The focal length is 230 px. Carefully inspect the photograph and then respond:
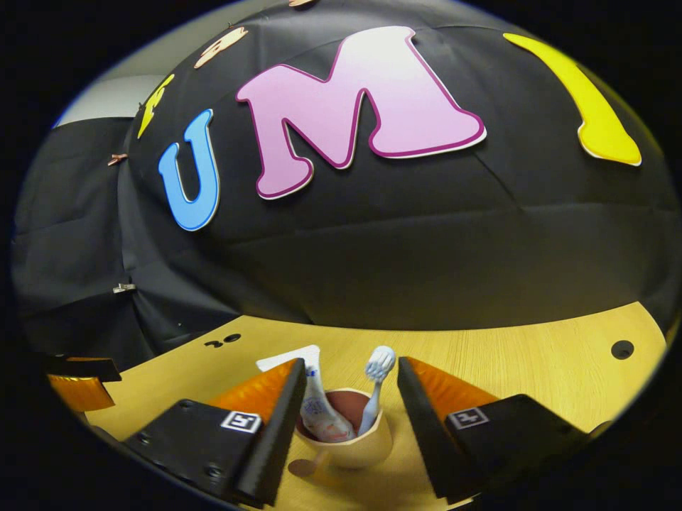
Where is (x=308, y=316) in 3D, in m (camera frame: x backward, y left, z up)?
(-0.518, 0.077, -0.164)

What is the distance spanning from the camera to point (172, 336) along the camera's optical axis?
27.64 inches

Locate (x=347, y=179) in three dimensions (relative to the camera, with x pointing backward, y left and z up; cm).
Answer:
(-30.1, -0.9, 11.9)

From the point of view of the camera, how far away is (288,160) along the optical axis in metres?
0.321

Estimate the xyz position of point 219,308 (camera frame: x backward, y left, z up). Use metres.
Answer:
(-0.700, 0.425, -0.205)

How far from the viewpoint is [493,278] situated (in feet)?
0.899

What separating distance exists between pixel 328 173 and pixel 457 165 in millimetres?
176

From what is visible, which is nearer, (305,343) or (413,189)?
(413,189)

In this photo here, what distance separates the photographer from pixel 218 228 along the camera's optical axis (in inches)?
18.63

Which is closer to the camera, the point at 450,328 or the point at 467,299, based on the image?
the point at 467,299

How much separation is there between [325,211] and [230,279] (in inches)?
15.96

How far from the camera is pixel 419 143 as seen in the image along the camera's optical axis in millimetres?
238

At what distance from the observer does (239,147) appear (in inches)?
13.84

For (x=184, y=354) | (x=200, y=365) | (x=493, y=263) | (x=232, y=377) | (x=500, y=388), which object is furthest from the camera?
(x=184, y=354)

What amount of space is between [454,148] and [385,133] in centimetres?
8.9

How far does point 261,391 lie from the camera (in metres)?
0.095

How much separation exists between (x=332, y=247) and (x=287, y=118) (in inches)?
9.96

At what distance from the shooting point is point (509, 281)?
262 mm

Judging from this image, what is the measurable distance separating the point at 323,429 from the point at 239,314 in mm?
652

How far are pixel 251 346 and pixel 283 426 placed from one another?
481 mm

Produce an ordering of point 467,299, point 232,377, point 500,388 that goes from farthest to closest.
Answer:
1. point 232,377
2. point 467,299
3. point 500,388

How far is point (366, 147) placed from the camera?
0.884 feet

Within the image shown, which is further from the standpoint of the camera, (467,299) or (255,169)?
(255,169)
